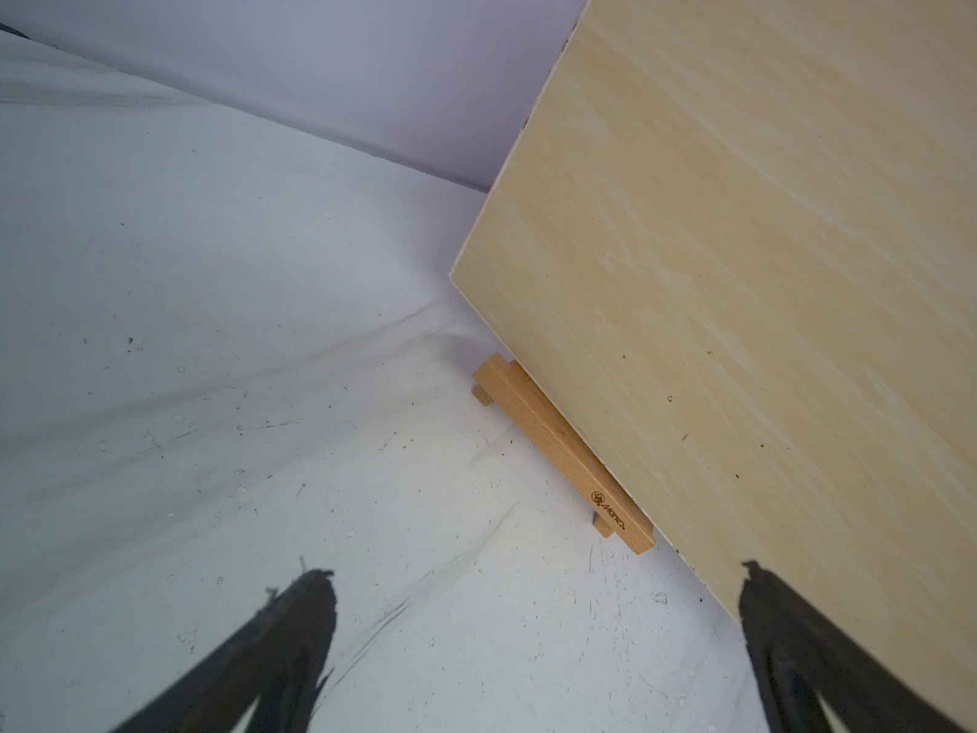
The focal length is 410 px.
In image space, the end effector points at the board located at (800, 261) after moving up.
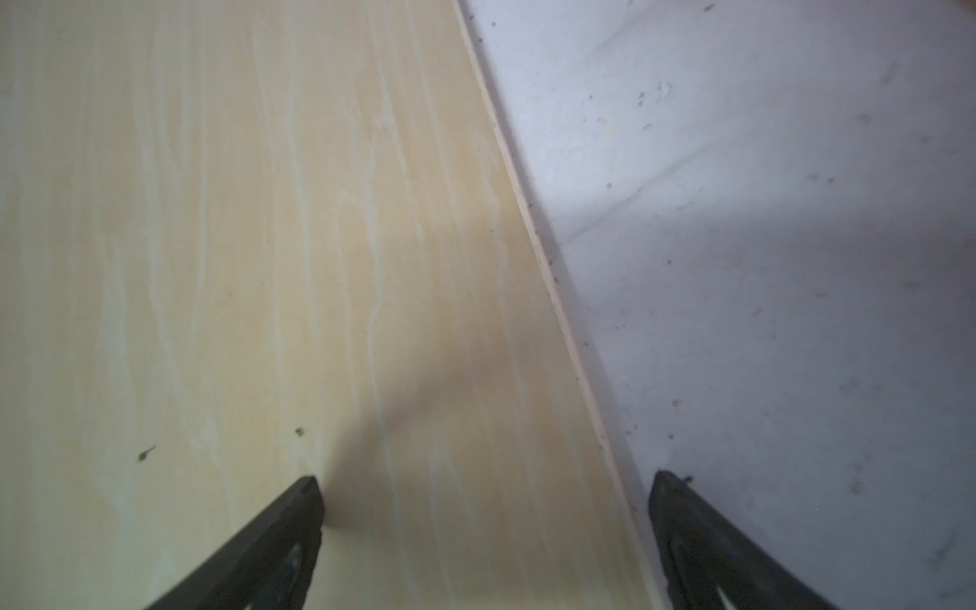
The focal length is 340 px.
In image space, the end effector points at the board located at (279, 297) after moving up.
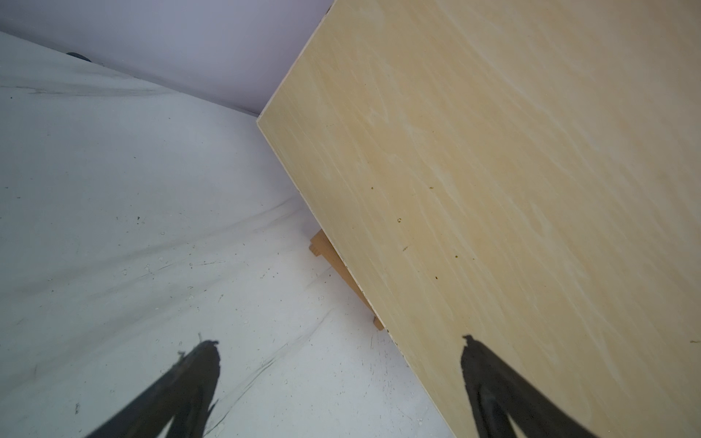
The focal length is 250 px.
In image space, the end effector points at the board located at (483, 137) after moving up.
